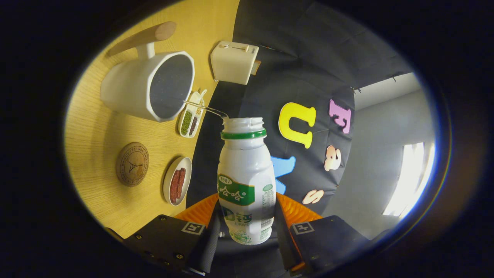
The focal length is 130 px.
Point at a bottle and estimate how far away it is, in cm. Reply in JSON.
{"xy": [246, 183], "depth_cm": 8.6}
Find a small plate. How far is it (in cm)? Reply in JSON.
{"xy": [182, 162], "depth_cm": 35.0}
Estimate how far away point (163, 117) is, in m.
0.096
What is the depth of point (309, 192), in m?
0.641
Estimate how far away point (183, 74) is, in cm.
10.6
